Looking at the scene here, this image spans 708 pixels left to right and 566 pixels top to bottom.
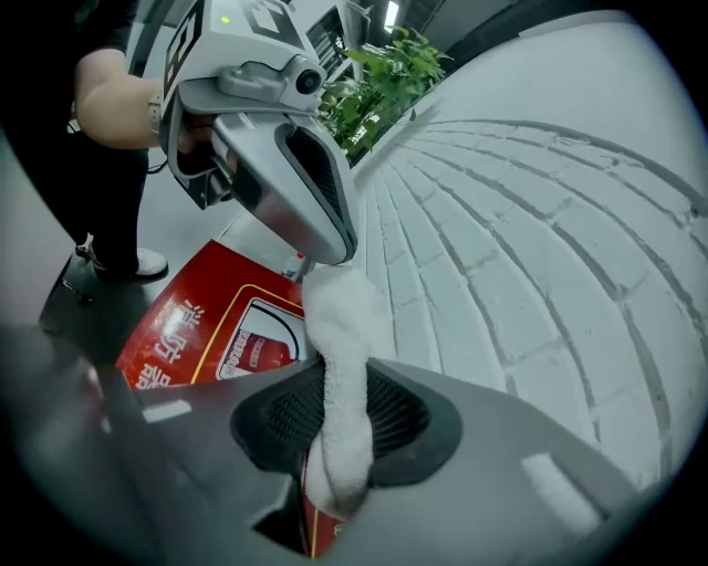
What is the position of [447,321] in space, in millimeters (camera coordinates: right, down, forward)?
(118, 56, 187)

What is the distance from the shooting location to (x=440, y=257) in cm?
24.7

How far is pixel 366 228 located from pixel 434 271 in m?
0.37

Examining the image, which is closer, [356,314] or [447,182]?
[356,314]

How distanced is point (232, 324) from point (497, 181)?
0.39 m

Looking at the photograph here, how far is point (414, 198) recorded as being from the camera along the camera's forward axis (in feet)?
1.34

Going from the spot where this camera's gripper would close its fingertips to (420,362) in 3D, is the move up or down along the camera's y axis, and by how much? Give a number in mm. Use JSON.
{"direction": "down", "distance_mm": 53}

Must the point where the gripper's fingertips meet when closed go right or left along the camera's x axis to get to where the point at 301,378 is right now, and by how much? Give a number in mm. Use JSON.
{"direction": "left", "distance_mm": 18}

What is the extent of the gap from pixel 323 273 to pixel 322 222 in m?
0.04

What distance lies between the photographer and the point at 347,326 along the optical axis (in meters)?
0.10

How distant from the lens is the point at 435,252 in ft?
0.86

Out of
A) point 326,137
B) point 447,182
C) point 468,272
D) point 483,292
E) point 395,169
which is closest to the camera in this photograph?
point 326,137

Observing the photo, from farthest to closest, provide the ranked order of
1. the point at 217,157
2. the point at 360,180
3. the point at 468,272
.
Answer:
the point at 360,180 > the point at 468,272 > the point at 217,157

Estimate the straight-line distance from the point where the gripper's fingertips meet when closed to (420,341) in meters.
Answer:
0.14

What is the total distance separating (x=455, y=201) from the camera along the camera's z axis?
0.28m

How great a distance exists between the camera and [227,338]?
84mm

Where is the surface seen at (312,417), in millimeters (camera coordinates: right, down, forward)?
(-21, 75, 71)

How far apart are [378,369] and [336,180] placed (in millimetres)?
121

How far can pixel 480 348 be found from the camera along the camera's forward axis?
0.457 ft

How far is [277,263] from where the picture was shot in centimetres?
84.9

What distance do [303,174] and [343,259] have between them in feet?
0.17

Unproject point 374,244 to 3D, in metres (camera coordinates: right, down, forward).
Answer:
(0.060, -0.088, 0.454)

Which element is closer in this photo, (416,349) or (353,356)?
(353,356)

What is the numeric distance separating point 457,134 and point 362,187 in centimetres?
70.9

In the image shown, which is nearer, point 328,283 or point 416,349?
point 328,283

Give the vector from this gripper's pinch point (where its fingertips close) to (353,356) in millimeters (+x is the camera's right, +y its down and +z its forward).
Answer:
(7, -5, -12)

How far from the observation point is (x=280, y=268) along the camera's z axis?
2.774ft
